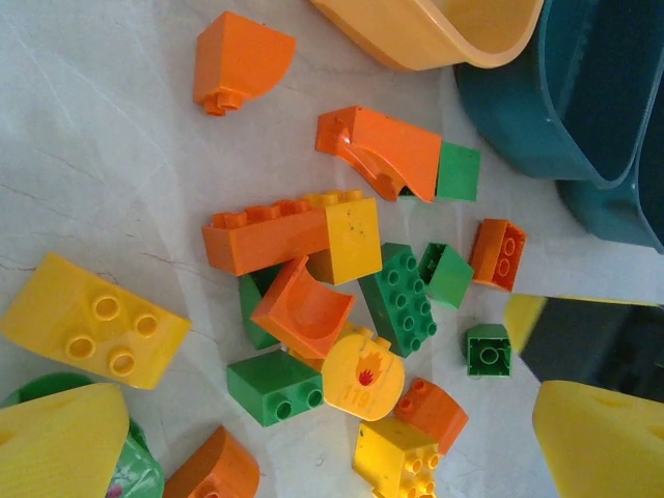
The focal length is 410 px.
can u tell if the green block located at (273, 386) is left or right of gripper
I'm going with left.
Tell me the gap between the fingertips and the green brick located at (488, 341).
I estimate 25.1 cm.
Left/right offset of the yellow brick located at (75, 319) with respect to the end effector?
From here, 9.0 cm to the left.
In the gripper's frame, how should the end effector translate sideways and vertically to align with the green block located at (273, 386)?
The gripper should go 2.4 cm to the left and 5.9 cm down.
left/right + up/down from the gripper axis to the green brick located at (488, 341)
To line the gripper up with the green brick located at (488, 341) in its own frame, it should move 12.3 cm to the right and 12.6 cm down.
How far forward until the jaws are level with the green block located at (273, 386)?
Approx. 6.6 cm.
